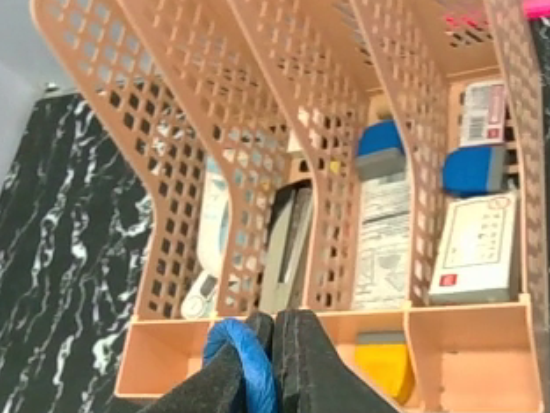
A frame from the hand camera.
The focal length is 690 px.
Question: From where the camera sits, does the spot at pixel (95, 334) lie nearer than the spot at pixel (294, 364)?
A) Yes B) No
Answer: B

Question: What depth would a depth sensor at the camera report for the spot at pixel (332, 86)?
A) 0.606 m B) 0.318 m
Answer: A

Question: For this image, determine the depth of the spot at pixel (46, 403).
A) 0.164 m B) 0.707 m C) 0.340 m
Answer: B

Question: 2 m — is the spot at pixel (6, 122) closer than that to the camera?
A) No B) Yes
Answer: B

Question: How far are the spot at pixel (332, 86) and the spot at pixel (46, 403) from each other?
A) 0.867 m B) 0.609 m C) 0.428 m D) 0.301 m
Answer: C

